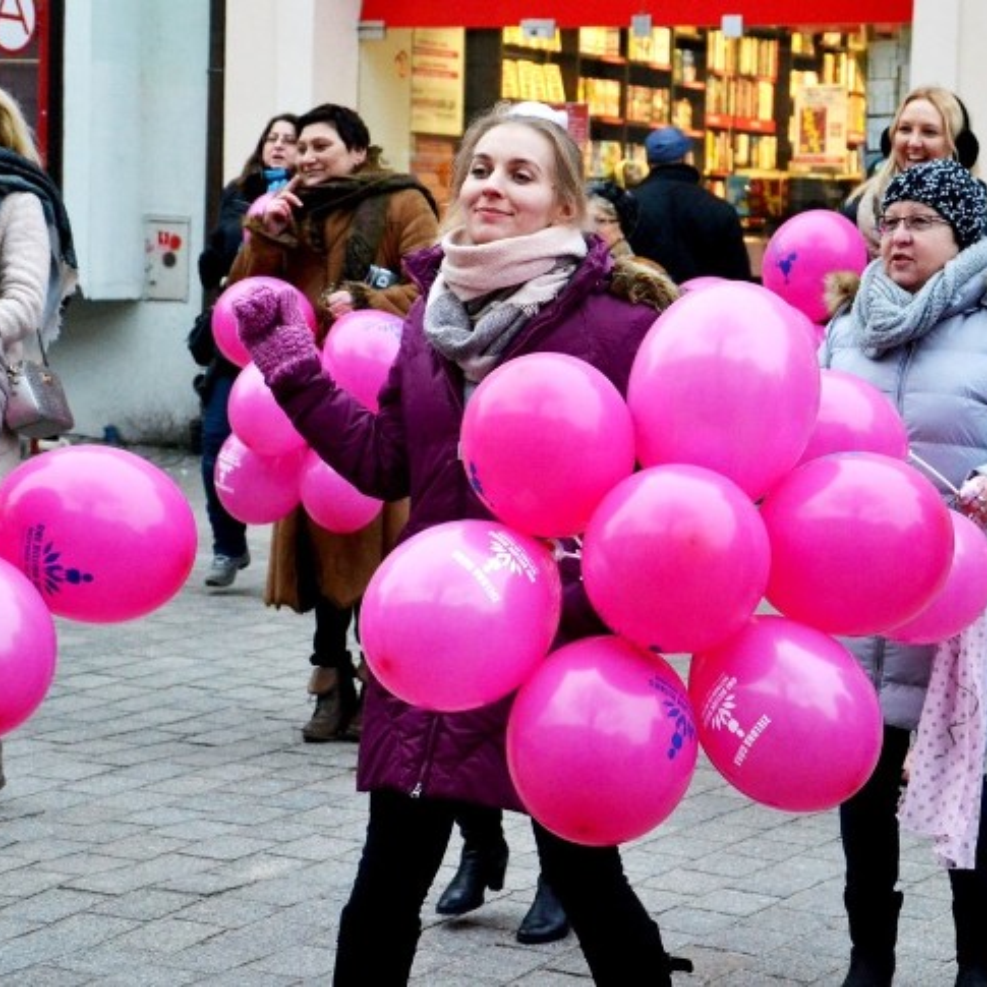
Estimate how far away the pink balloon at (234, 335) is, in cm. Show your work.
Opposite edges: (214, 341), (304, 295)
True size ≈ 29.3 cm
Size in the image = √((304 - 214)² + (341 - 295)²) = 101 px
Focal length ≈ 2320 px
Depth = focal length · true size / size in the image = 2320 · 29.3 / 101 = 673.0 cm
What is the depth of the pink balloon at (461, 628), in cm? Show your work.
Opposite edges: (361, 616), (560, 616)
True size ≈ 29.7 cm
Size in the image = 560 - 361 = 199 px
Depth = focal length · true size / size in the image = 2320 · 29.7 / 199 = 346.3 cm
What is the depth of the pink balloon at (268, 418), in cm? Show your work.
Opposite edges: (245, 367), (302, 454)
True size ≈ 26.4 cm
Size in the image = √((302 - 245)² + (454 - 367)²) = 104 px
Depth = focal length · true size / size in the image = 2320 · 26.4 / 104 = 588.9 cm
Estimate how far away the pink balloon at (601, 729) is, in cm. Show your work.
Opposite edges: (601, 636), (601, 847)
True size ≈ 31.3 cm
Size in the image = 847 - 636 = 211 px
Depth = focal length · true size / size in the image = 2320 · 31.3 / 211 = 344.2 cm
